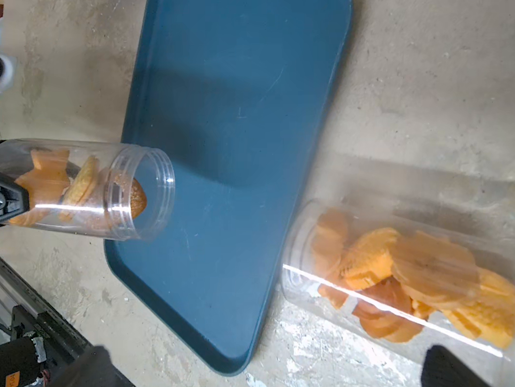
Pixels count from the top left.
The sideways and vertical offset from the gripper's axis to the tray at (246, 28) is 18 mm left and 72 mm up.
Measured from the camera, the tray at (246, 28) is 270 mm away.
